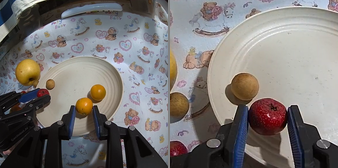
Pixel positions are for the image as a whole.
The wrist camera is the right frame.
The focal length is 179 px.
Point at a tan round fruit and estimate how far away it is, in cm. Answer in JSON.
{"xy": [244, 86], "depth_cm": 14.5}
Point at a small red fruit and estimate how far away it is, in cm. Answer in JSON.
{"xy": [267, 116], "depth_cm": 11.0}
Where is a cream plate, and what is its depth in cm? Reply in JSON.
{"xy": [295, 32], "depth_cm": 21.2}
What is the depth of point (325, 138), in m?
0.13
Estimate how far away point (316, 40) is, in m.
0.20
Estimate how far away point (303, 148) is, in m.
0.08
